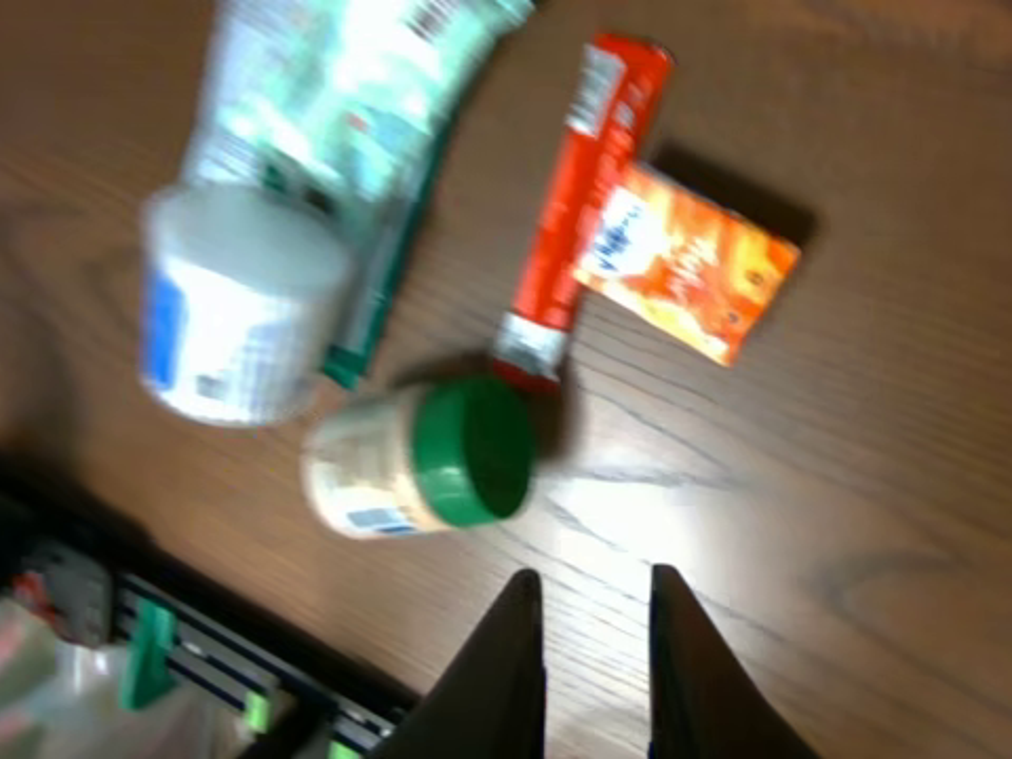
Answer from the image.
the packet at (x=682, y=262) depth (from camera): 25.9 centimeters
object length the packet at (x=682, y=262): 7.2 centimeters
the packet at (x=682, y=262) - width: 5.0 centimeters
